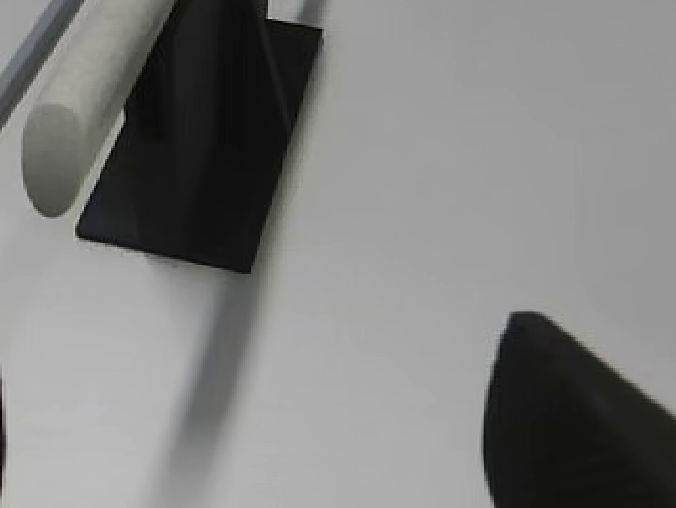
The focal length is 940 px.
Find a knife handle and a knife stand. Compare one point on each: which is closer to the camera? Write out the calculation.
Knife handle: pixel (104, 62), depth ≈ 27.0 cm
Knife stand: pixel (209, 100), depth ≈ 39.2 cm
Compare the depths: 27.0 < 39.2
Answer: knife handle
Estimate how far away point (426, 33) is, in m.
0.502
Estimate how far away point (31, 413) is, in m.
0.362
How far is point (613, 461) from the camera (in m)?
0.087
